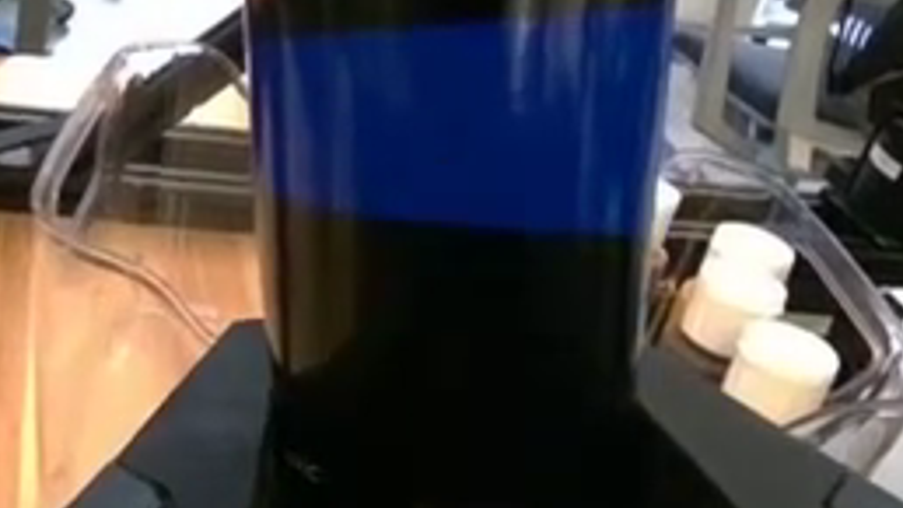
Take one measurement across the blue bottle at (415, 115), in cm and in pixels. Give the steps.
Physical span ≈ 2.9 cm
Edges: (253, 115), (659, 115)
Apparent span = 659 - 253 = 406 px
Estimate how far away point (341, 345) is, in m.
0.081
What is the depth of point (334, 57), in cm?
7.6
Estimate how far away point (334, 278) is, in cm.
8.0
